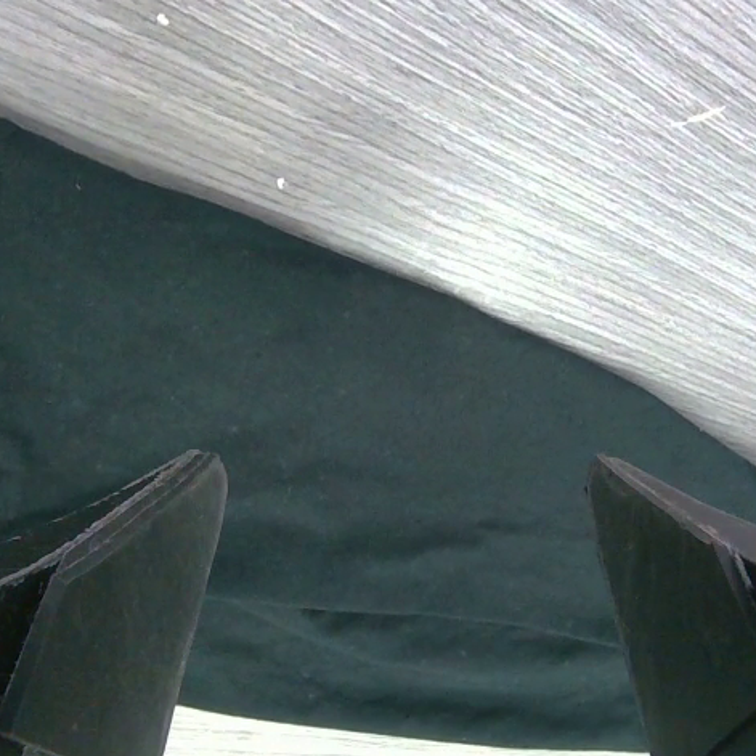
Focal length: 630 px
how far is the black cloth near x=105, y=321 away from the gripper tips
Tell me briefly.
The straight-line distance between the gripper tips and the black cloth near x=105, y=321 is 12.4 cm.
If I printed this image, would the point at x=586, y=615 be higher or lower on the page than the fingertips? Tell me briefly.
The point at x=586, y=615 is lower in the image.
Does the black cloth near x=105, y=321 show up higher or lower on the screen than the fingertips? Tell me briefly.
The black cloth near x=105, y=321 is higher in the picture.
